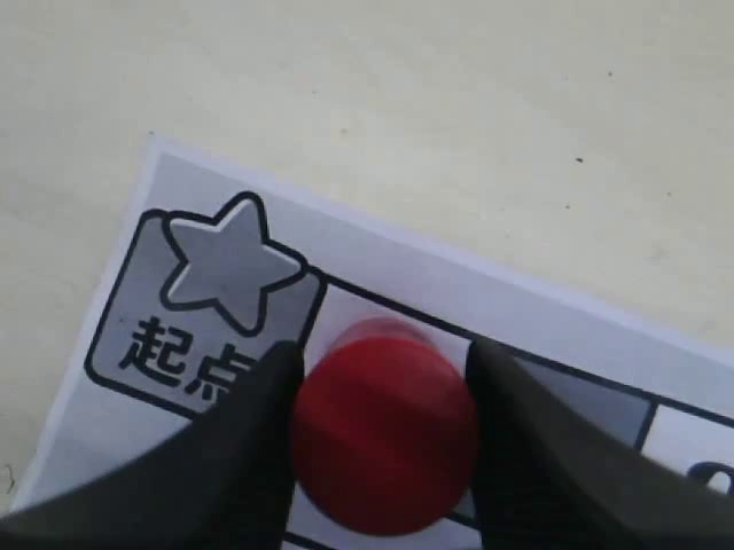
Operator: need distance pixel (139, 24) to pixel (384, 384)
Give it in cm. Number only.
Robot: 12.1
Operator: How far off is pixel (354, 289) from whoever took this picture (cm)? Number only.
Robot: 15.2
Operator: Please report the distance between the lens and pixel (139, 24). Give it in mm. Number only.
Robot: 156
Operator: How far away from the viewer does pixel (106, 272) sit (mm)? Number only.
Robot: 153
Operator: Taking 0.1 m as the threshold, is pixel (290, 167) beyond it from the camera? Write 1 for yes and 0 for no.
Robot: 1
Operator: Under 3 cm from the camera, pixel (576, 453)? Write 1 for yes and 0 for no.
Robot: 0
